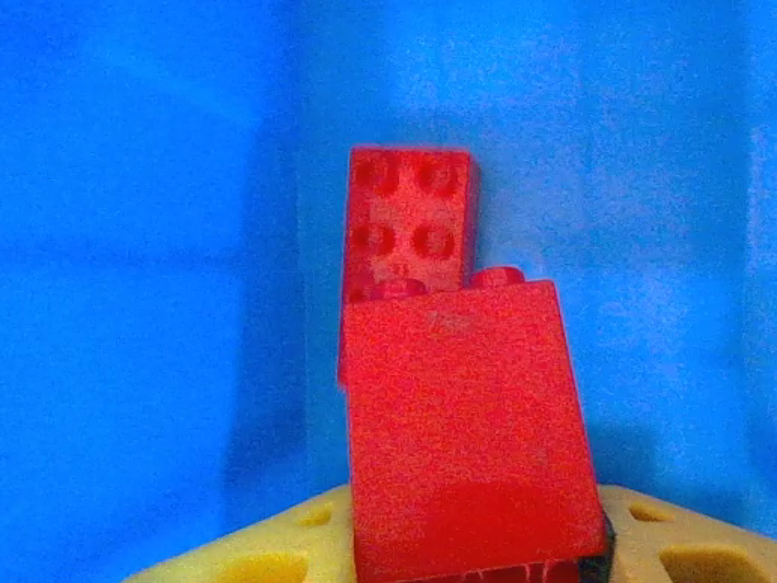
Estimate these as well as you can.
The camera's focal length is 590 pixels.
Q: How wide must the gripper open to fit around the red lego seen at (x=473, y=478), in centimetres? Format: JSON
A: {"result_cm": 3.1}
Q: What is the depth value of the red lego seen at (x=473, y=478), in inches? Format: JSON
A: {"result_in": 3.0}
